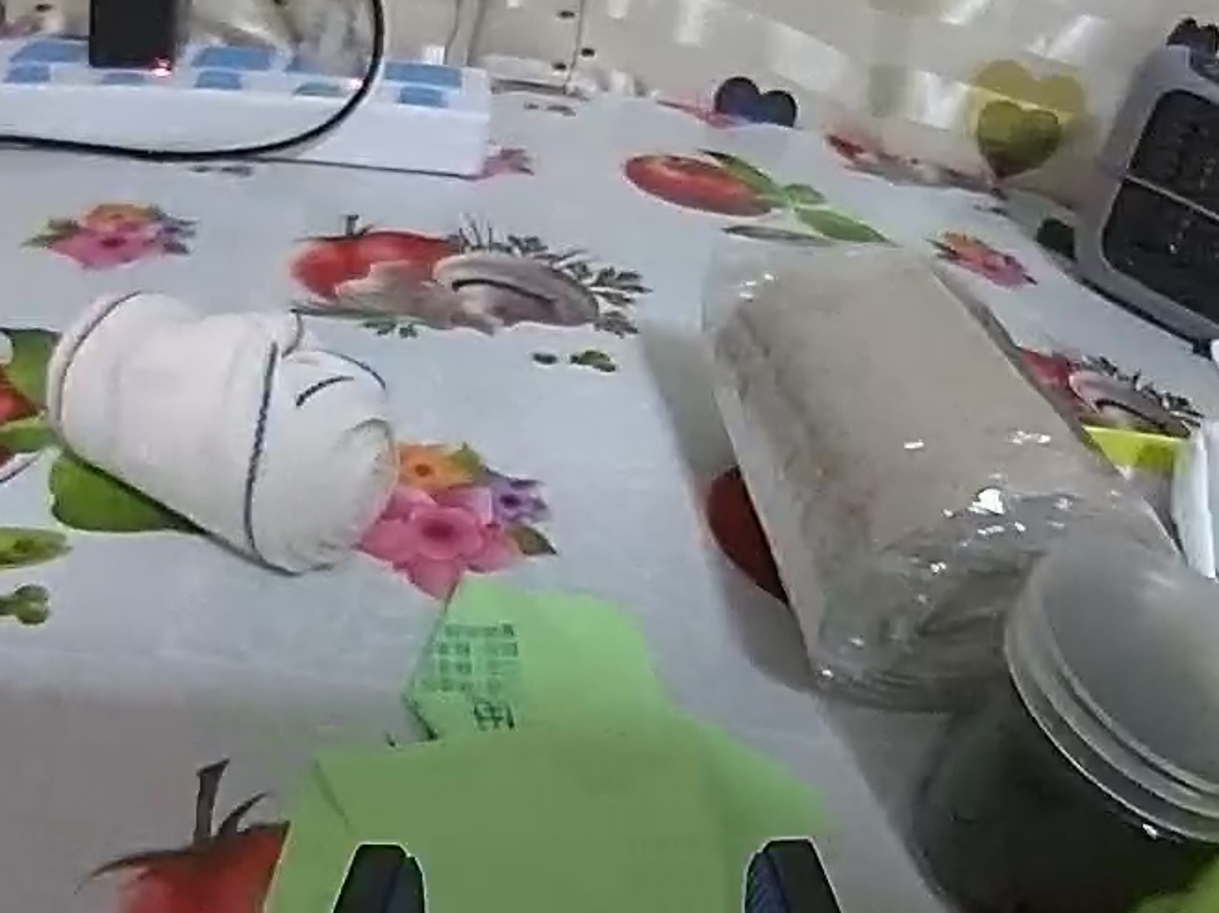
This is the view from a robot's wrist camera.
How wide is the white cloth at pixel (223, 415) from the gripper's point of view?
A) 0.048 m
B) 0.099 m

A

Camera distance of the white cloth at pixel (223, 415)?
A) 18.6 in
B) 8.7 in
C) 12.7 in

B

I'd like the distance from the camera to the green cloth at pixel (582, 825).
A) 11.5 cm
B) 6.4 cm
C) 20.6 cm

C

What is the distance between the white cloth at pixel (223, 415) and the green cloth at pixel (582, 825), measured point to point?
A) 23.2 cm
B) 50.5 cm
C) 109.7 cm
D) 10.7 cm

D

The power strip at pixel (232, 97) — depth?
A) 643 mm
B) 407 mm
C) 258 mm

B

